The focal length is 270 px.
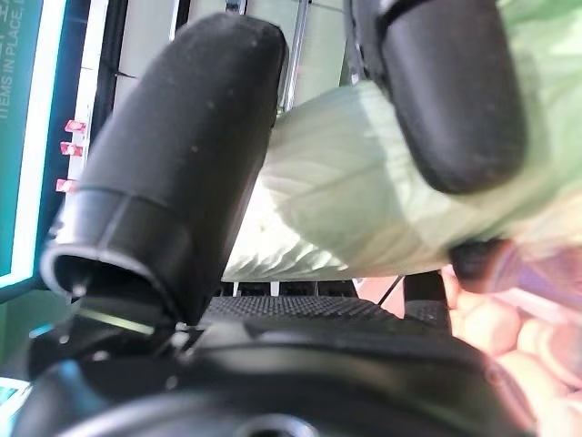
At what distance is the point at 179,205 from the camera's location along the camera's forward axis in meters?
0.054

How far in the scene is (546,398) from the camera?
0.913 feet

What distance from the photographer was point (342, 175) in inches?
3.39

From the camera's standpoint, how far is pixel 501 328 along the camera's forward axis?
371 millimetres

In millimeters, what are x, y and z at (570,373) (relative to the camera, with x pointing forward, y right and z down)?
(273, 313, 159)

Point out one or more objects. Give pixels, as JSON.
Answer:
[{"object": "cabbage", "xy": [364, 209]}]

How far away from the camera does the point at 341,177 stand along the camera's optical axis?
8.6 cm

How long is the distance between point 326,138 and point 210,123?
41mm

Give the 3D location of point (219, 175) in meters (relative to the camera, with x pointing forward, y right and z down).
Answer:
(0.061, -0.011, -0.010)

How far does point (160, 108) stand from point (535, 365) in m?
0.454

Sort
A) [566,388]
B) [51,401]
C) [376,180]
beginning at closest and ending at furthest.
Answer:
1. [51,401]
2. [376,180]
3. [566,388]

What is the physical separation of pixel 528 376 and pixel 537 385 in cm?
1.3

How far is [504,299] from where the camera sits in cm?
37.9

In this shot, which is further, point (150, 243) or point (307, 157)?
point (307, 157)

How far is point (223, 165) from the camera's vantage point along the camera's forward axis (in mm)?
61

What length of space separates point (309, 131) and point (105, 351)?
78mm

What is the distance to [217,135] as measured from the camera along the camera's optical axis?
62mm
